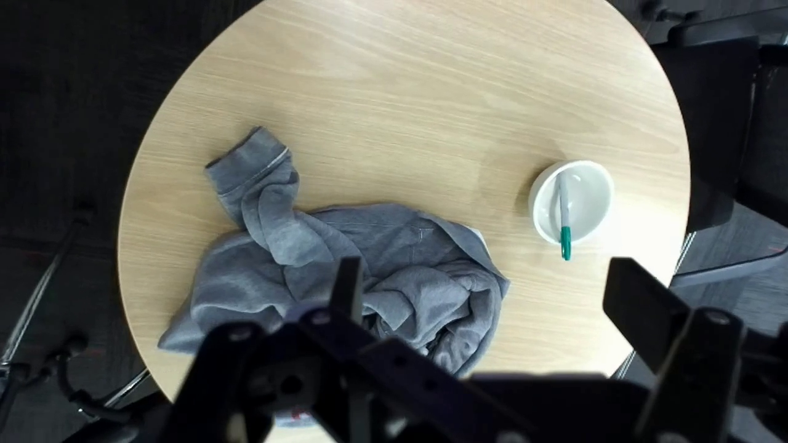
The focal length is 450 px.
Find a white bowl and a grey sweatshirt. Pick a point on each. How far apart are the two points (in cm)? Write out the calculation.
White bowl: pixel (589, 180), depth ≈ 67.8 cm
Grey sweatshirt: pixel (436, 285), depth ≈ 64.0 cm
Gap across the image ≈ 27.8 cm
Depth gap = 67.8 − 64.0 = 3.8 cm
Total distance = √(gap across the image² + depth gap²) = √(27.8² + 3.8²) = 28.1 cm
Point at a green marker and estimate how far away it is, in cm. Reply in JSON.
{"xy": [559, 179], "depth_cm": 68.3}
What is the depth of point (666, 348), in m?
0.13
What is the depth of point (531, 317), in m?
0.80
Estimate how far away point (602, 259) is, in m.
0.79
